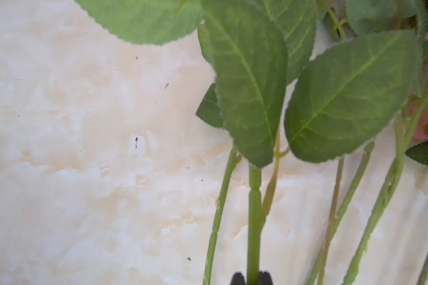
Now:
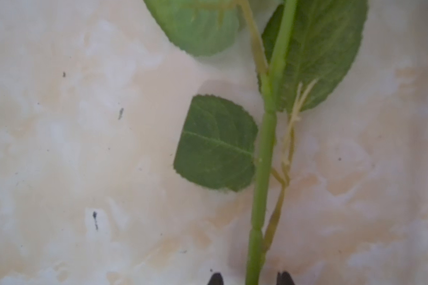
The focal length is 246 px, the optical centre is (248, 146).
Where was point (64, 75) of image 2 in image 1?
[136, 58]
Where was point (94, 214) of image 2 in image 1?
[136, 138]
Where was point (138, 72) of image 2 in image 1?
[181, 66]
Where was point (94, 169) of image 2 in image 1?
[143, 112]
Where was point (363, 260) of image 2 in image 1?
[284, 183]
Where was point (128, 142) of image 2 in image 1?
[167, 101]
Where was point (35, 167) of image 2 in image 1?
[103, 105]
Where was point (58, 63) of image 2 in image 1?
[134, 50]
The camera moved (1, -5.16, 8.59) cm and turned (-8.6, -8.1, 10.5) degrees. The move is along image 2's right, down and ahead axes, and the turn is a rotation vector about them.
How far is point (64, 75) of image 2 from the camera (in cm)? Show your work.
In image 1: (136, 58)
Lens distortion: small, but non-square pixels can throw off triangulation
Depth by eye ≈ 11.6 cm
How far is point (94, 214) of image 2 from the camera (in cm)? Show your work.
In image 1: (136, 138)
Lens distortion: small, but non-square pixels can throw off triangulation
Depth by eye ≈ 11.5 cm
